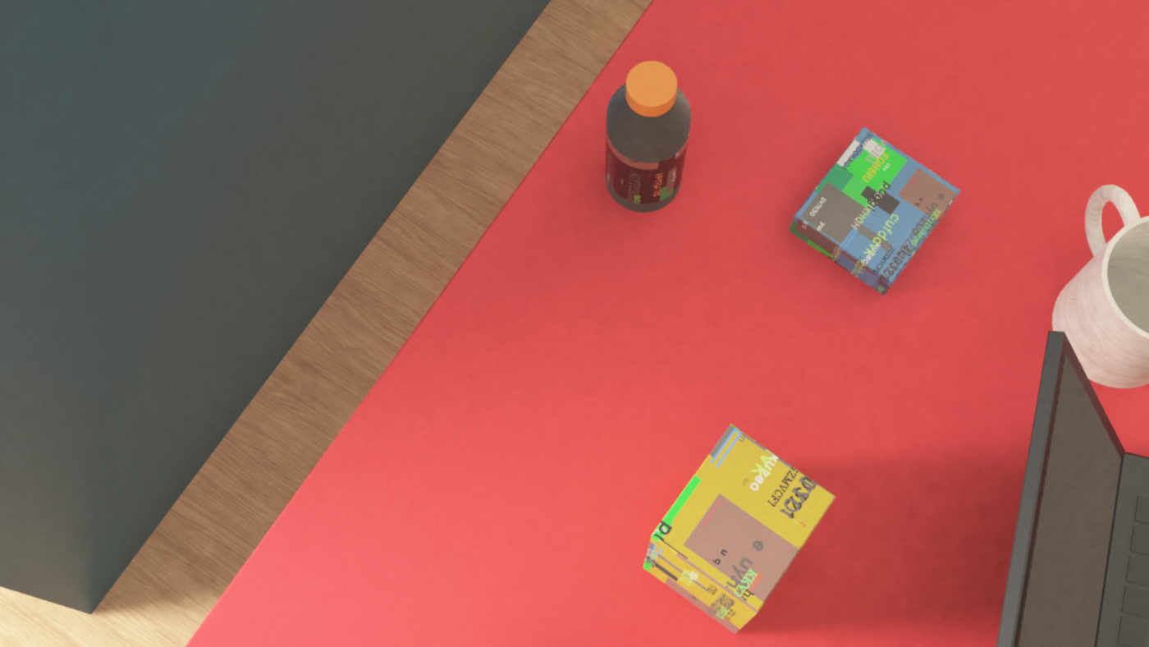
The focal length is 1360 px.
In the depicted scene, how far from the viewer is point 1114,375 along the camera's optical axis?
855mm

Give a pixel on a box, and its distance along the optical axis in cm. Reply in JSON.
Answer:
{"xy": [735, 529], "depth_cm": 72.6}

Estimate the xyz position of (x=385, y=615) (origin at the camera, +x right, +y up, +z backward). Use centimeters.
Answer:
(-11.6, -17.9, -83.5)

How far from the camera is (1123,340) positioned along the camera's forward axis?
80.9 centimetres

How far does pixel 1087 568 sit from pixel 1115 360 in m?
0.137

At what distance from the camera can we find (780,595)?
0.836m

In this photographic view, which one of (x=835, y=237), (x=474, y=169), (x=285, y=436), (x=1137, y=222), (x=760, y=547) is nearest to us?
(x=760, y=547)

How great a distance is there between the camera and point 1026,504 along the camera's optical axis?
672 millimetres

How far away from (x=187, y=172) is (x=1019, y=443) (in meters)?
0.767

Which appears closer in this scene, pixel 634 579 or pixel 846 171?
pixel 634 579

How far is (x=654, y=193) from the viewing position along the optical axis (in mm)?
887

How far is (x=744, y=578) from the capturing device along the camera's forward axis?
0.718m

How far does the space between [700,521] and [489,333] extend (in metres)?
0.227

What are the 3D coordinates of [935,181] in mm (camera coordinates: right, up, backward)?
(237, 93, -892)

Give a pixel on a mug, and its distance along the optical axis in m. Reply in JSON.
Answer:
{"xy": [1094, 306], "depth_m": 0.818}

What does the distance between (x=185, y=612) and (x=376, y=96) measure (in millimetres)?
646

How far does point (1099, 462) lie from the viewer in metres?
0.786

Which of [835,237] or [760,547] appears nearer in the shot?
[760,547]

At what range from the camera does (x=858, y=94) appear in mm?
942
